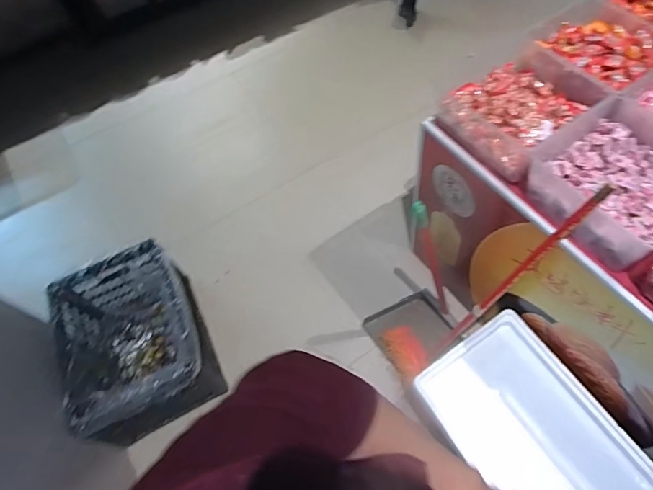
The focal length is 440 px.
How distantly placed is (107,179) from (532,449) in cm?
172.6

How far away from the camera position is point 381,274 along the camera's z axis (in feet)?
5.37

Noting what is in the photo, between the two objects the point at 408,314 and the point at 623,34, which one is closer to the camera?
the point at 623,34

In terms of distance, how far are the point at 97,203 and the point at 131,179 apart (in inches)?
5.80

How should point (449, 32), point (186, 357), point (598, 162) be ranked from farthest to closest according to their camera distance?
point (449, 32), point (186, 357), point (598, 162)

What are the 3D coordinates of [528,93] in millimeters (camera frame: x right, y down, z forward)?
(506, -378, 1020)

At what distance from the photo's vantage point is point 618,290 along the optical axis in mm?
811

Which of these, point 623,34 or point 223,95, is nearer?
point 623,34

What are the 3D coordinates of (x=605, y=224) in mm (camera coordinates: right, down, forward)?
(545, -39, 789)

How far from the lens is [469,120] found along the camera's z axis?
0.99m

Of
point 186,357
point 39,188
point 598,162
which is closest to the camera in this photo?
point 598,162

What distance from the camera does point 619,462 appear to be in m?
0.98

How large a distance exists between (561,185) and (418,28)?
1884 mm

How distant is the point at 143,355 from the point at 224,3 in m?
2.06

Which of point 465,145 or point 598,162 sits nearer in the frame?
point 598,162

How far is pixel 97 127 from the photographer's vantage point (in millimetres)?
1916

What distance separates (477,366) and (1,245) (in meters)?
1.67

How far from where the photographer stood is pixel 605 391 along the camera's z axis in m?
1.02

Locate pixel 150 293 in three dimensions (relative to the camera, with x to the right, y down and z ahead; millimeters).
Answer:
(-572, 159, 1553)

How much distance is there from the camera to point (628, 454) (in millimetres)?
974

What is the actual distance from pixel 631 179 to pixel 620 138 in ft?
0.32

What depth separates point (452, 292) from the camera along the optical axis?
1.38 m

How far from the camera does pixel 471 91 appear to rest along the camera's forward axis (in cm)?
103.1
